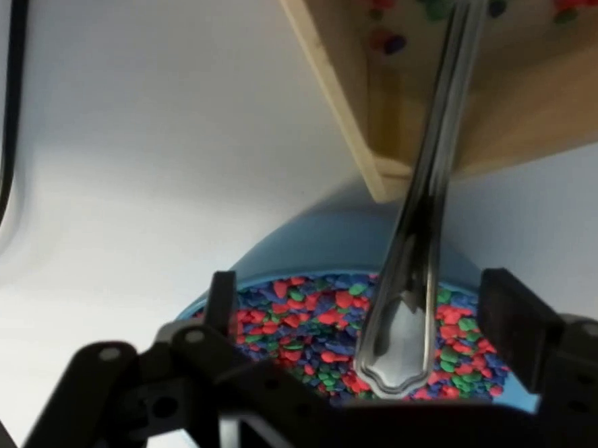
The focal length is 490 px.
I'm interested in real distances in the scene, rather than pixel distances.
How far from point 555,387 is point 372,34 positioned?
131mm

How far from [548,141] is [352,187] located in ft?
0.330

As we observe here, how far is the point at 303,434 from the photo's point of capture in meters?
0.079

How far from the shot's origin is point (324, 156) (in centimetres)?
21.7

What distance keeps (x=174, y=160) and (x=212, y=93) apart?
0.131ft

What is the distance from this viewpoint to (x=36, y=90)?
0.204 metres

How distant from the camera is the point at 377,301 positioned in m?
0.150

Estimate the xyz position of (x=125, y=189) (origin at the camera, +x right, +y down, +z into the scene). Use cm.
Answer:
(-8.5, -1.7, 23.8)

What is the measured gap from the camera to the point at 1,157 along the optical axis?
0.755 ft

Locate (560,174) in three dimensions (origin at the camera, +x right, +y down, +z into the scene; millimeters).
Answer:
(110, -21, 216)

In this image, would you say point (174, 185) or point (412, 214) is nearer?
point (412, 214)

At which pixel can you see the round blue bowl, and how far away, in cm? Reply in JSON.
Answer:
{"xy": [332, 244], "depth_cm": 18.7}

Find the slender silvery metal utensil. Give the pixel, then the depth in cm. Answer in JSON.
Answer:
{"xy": [431, 173], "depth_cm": 13.9}

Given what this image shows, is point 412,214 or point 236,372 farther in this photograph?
point 412,214

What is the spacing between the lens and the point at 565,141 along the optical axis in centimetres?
13.4

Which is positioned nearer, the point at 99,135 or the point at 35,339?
the point at 99,135

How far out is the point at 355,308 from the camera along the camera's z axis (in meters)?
0.218

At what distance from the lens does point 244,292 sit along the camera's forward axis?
0.690 ft

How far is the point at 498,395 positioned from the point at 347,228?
0.398ft
